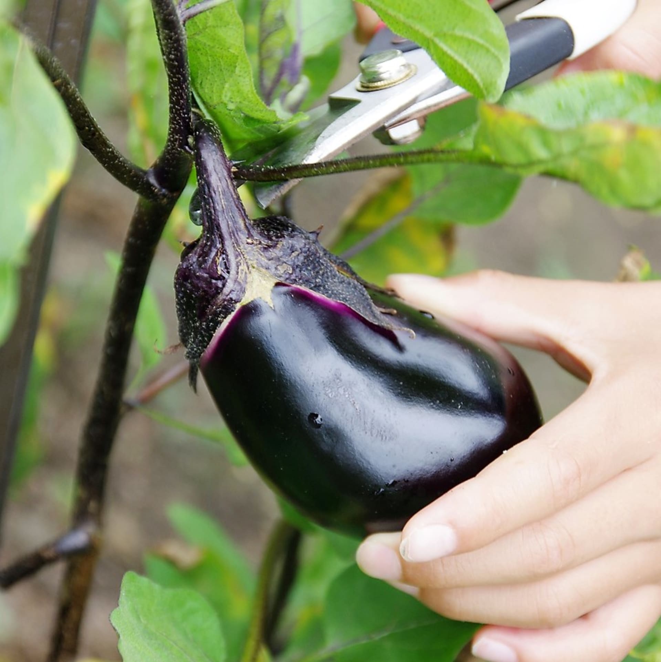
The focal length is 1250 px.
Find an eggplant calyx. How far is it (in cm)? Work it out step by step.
Pixel: (250, 257)
Endpoints: (196, 221), (395, 328)
Size in pixels = √((395 − 196)² + (328 − 221)²) = 226 px
True size ≈ 6.1 cm
Depth = focal length × true size / size in pixels = 1250 × 6.1 / 226 = 33.7 cm
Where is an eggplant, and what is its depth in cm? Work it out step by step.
Pixel: (337, 369)
Endpoints: (188, 246), (465, 478)
Size in pixels = √((465 − 188)² + (478 − 246)²) = 361 px
True size ≈ 10.1 cm
Depth = focal length × true size / size in pixels = 1250 × 10.1 / 361 = 35.0 cm
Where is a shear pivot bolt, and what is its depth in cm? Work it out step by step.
Pixel: (384, 70)
Endpoints: (358, 82), (409, 62)
Size in pixels = √((409 − 358)² + (82 − 62)²) = 55 px
True size ≈ 1.7 cm
Depth = focal length × true size / size in pixels = 1250 × 1.7 / 55 = 38.6 cm
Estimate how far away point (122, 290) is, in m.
0.367
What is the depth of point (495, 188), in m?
0.503
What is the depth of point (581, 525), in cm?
37.8
